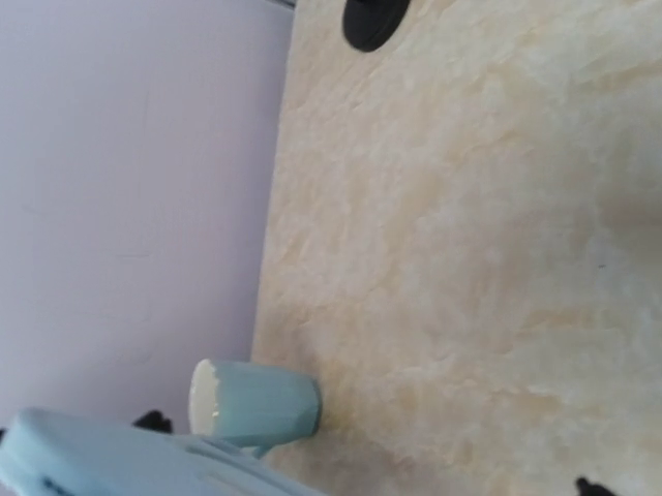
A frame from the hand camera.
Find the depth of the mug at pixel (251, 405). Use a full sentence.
From where the picture was taken, the mug at pixel (251, 405) is about 17.9 in away.

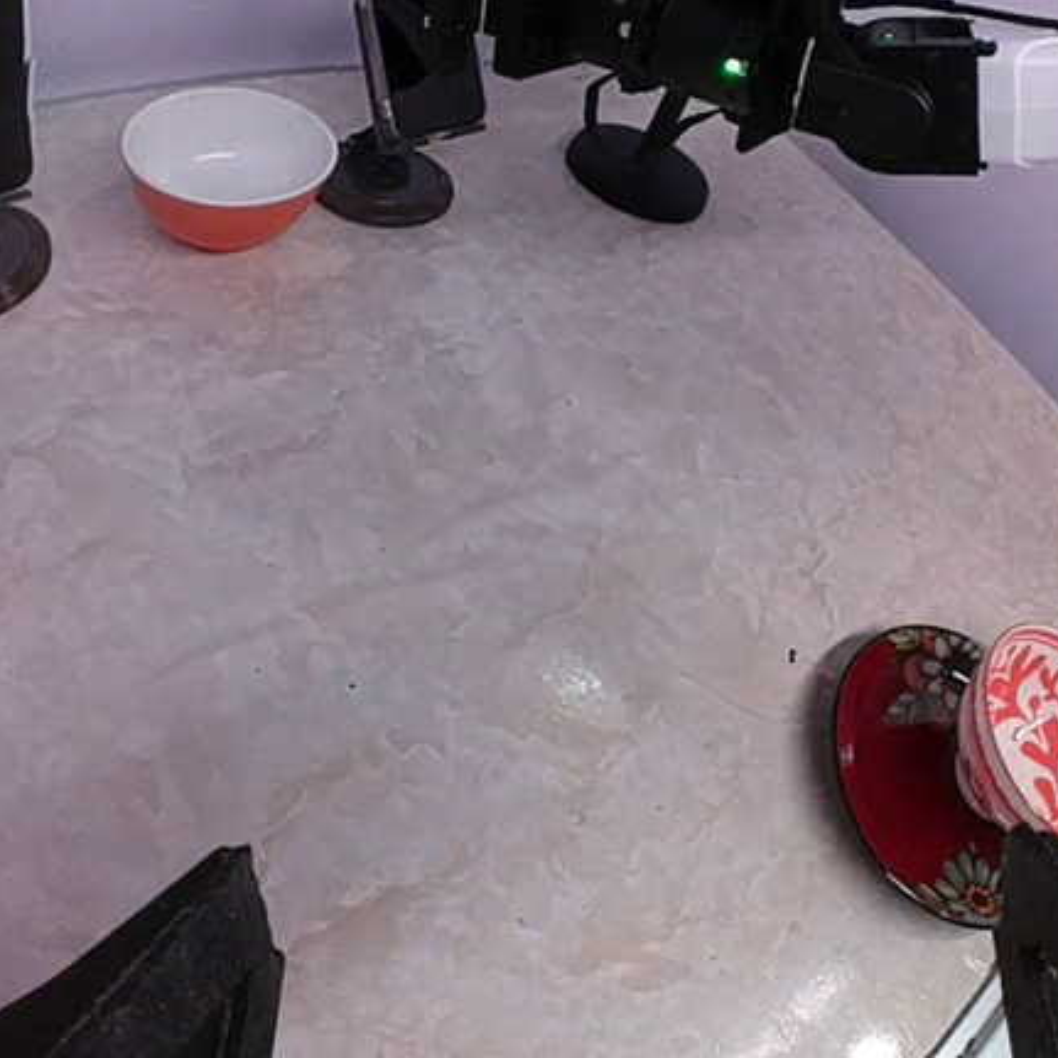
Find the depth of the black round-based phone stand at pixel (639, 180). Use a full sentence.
From where the picture was taken, the black round-based phone stand at pixel (639, 180) is about 24.0 in away.

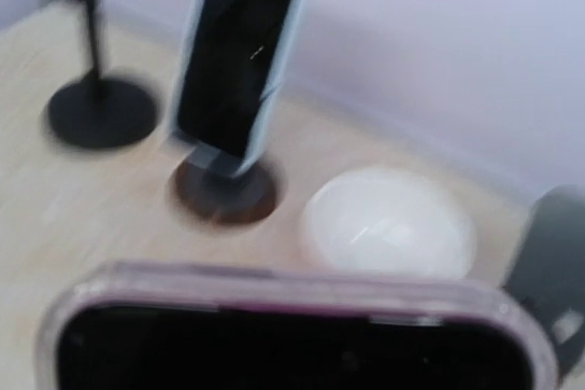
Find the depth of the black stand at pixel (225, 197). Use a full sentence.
From where the picture was taken, the black stand at pixel (225, 197) is about 17.2 in away.

